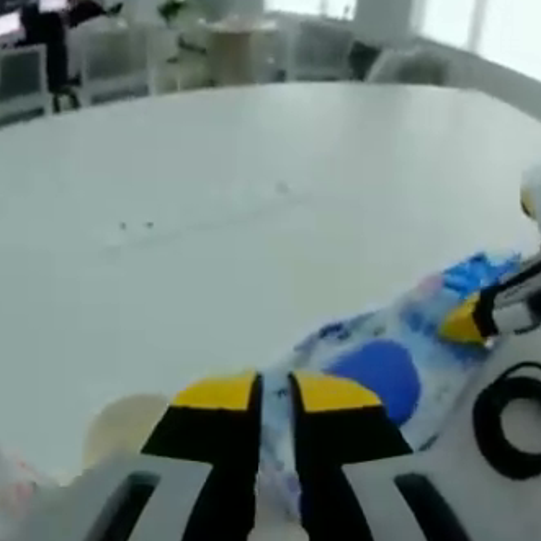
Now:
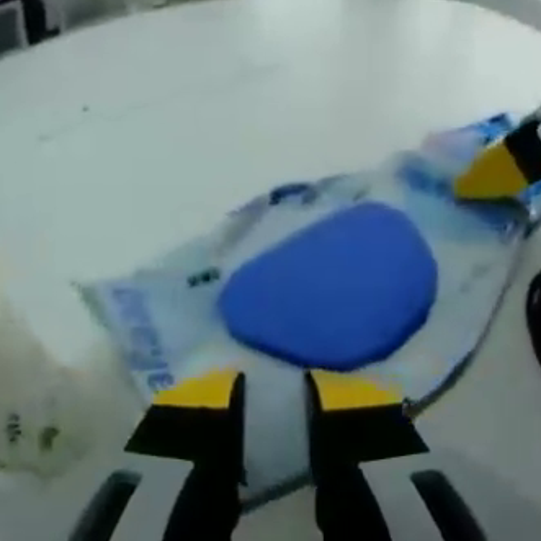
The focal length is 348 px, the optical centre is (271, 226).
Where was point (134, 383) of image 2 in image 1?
hidden
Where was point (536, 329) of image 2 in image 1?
[478, 423]
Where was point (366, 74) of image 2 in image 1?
[379, 209]
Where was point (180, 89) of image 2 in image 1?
[231, 216]
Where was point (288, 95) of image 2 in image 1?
[319, 234]
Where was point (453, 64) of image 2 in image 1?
[450, 188]
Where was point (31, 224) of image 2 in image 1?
[131, 337]
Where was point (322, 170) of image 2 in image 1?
[347, 312]
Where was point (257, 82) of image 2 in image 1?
[293, 216]
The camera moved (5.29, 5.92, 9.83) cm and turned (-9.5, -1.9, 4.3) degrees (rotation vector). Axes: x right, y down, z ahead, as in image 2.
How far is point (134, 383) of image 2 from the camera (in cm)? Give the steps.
Match in image 1: hidden, so can't triangulate
Estimated depth ≈ 12.5 cm
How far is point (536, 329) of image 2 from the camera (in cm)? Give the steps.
Match in image 1: (478, 423)
Lens distortion: too large to triangulate
Estimated depth ≈ 13.3 cm
